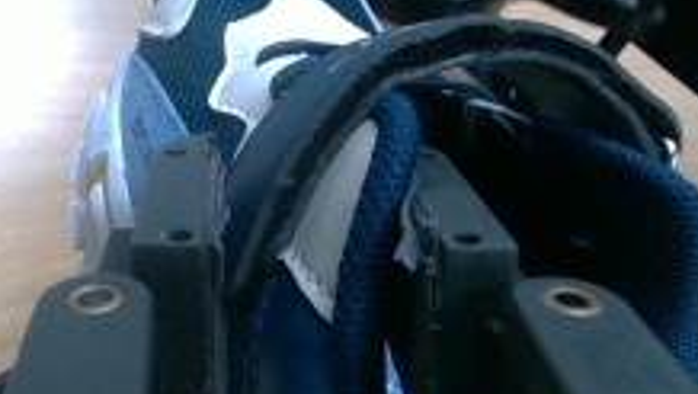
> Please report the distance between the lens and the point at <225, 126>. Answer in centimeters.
12.7 centimeters.
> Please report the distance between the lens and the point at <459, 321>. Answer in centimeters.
8.0 centimeters.
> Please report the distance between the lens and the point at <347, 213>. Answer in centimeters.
9.0 centimeters.
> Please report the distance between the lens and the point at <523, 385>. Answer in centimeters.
7.4 centimeters.
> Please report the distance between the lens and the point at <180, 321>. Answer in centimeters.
7.9 centimeters.
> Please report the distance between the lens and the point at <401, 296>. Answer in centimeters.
8.9 centimeters.
